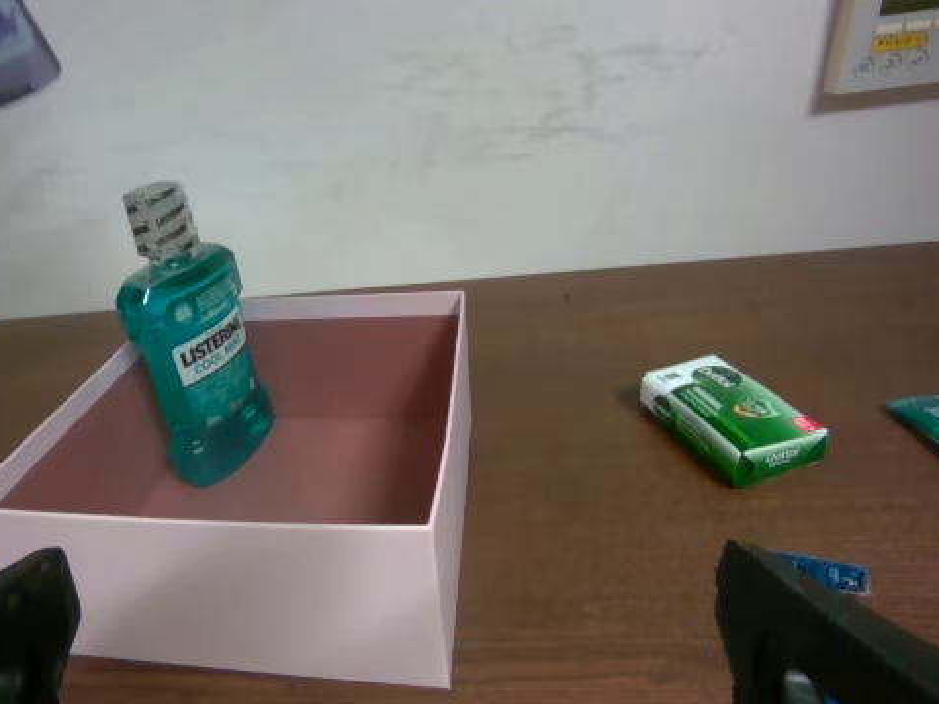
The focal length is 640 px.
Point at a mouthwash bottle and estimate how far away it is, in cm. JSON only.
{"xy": [178, 294], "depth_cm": 33.7}
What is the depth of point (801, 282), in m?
0.542
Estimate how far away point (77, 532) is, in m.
0.242
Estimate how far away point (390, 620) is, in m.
0.238
